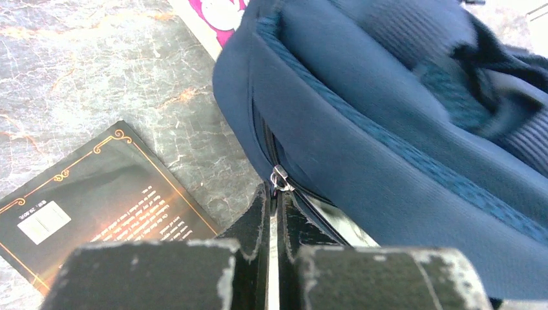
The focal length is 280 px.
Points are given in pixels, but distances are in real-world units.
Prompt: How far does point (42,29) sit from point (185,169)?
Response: About 0.198 m.

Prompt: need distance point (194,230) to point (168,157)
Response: roughly 0.084 m

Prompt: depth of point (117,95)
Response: Approximately 0.295 m.

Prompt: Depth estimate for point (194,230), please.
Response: 0.293 m or so.

